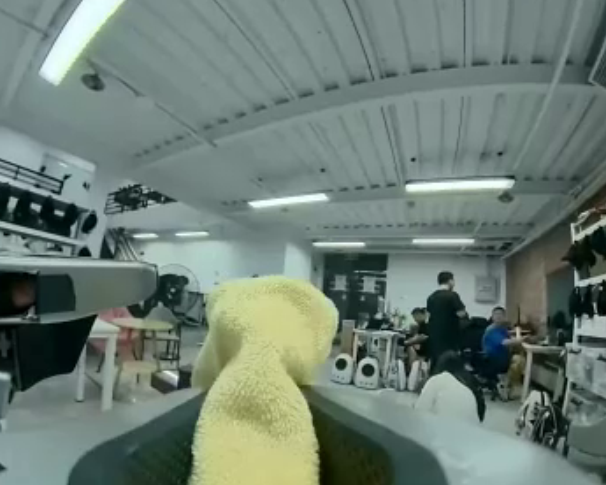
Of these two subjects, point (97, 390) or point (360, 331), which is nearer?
point (97, 390)

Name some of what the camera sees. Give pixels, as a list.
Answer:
- cloth (252,470)

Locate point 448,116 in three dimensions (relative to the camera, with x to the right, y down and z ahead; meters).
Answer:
(1.470, -1.241, 2.411)

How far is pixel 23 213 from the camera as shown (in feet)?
5.991

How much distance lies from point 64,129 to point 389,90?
382.4 centimetres

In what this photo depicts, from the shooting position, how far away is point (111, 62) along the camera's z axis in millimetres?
1727

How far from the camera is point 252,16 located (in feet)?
5.007

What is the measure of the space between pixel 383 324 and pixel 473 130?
3159mm

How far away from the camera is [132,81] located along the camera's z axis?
6.547 feet

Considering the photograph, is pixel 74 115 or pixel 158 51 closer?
pixel 158 51

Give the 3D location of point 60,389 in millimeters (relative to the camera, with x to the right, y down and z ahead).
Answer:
(-2174, 1349, 1608)

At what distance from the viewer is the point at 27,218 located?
1865 millimetres

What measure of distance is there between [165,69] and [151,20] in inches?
20.41

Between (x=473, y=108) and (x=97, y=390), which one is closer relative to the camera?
(x=97, y=390)

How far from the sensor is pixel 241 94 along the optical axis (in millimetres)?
2311

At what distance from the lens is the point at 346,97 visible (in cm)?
215.1

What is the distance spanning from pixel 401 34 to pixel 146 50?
1.978m

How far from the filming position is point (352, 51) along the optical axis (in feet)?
5.992
